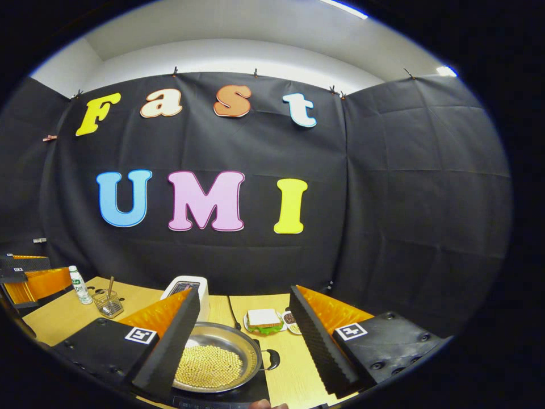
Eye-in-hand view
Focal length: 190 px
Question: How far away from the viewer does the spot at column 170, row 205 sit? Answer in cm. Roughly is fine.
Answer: Roughly 81 cm

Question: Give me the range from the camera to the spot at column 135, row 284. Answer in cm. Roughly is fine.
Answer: Roughly 72 cm

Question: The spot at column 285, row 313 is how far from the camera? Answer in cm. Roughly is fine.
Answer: Roughly 58 cm

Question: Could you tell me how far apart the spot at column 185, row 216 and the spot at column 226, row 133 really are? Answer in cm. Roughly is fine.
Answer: Roughly 54 cm

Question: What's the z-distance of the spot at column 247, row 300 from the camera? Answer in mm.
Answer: Roughly 705 mm

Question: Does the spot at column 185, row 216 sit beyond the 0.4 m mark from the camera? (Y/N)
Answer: Y

